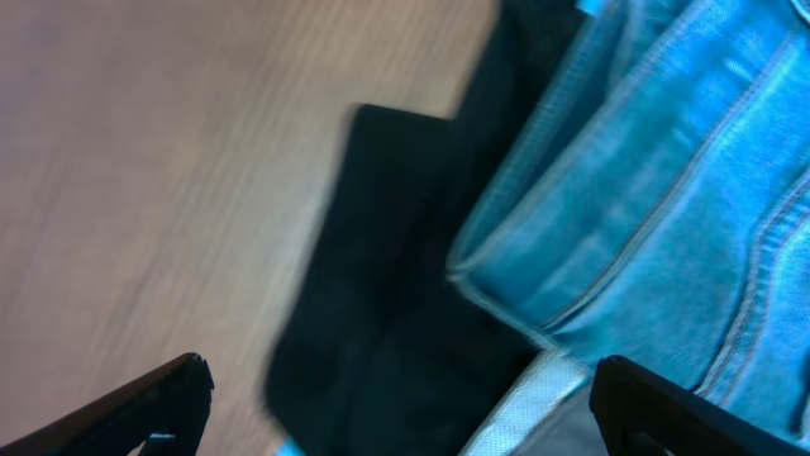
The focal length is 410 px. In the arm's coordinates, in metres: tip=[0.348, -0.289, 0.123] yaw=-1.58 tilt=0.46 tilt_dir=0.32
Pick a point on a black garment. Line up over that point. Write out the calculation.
Black garment: at (400, 362)
Where the gripper would land: (436, 300)
Error right in the image ≈ -0.019 m
Error up in the image ≈ -0.031 m
Image right, in the arm's axes = (cos(yaw), sin(yaw)) = (cos(-1.58), sin(-1.58)) = (-0.009, -1.000)
Image up, in the arm's axes = (-sin(yaw), cos(yaw)) = (1.000, -0.009)
Move = error right * image right + error up * image up = -0.019 * (-0.009, -1.000) + (-0.031) * (1.000, -0.009) = (-0.031, 0.019) m
Goal = tip + move = (0.348, -0.289) + (-0.031, 0.019) = (0.317, -0.270) m
Distance to move = sqrt((-0.031)^2 + 0.019^2) = 0.036 m
Lined up before the move (within 0.02 m)? 0.036 >= 0.02, so no
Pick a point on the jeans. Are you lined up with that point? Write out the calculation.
Jeans: at (630, 251)
Where the gripper would land: (436, 300)
Error right in the image ≈ 0.085 m
Error up in the image ≈ 0.025 m
Image right, in the arm's axes = (cos(yaw), sin(yaw)) = (cos(-1.58), sin(-1.58)) = (-0.009, -1.000)
Image up, in the arm's axes = (-sin(yaw), cos(yaw)) = (1.000, -0.009)
Move = error right * image right + error up * image up = 0.085 * (-0.009, -1.000) + 0.025 * (1.000, -0.009) = (0.024, -0.085) m
Goal = tip + move = (0.348, -0.289) + (0.024, -0.085) = (0.372, -0.374) m
Distance to move = sqrt(0.024^2 + (-0.085)^2) = 0.088 m
Lined up (within 0.02 m)? 0.088 >= 0.02, so no
